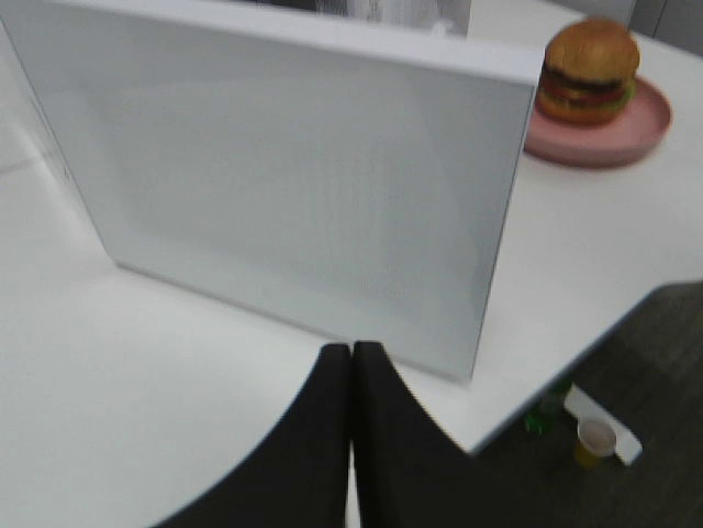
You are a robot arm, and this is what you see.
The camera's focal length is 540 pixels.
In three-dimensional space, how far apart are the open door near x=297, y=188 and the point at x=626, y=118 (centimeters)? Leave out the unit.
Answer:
52.6
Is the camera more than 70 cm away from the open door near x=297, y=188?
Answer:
no
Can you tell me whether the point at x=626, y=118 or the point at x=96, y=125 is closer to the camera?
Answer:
point at x=96, y=125
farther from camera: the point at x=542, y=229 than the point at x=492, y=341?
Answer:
yes
